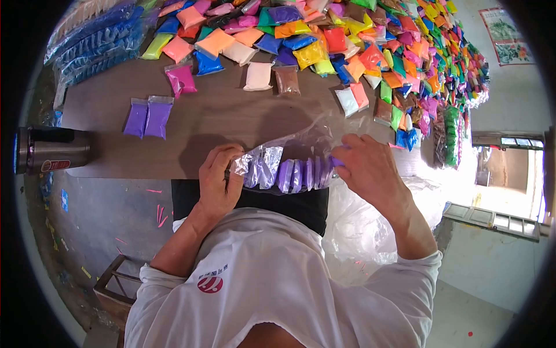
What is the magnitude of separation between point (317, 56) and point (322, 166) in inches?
9.06

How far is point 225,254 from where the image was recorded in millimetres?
281

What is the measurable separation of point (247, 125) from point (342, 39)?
0.285 m

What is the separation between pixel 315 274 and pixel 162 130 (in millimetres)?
355

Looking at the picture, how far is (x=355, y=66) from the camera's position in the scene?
0.338m

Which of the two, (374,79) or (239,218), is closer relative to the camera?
(239,218)

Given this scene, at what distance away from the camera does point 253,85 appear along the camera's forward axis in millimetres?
296

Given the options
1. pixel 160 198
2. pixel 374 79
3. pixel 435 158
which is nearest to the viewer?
pixel 374 79

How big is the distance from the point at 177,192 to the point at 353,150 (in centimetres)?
38.3

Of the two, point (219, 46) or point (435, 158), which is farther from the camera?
point (435, 158)

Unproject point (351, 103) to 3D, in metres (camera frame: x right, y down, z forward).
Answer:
(0.145, -0.153, 0.361)

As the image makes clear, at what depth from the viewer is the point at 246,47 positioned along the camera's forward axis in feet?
0.919

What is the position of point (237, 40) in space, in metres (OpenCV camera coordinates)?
(-0.098, -0.259, 0.272)

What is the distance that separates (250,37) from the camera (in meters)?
0.279

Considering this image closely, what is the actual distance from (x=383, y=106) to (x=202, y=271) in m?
0.562

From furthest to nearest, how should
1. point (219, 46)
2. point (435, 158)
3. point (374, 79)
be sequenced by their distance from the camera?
point (435, 158), point (374, 79), point (219, 46)

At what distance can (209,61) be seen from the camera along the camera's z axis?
25.5 centimetres

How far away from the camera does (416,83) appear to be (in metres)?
0.380

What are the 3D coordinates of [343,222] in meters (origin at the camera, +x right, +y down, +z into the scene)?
(0.168, 0.149, 0.490)

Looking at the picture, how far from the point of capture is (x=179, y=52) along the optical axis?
0.237 m

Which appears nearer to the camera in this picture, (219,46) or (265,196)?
(219,46)

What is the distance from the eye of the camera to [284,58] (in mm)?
313

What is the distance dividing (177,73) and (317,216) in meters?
0.450
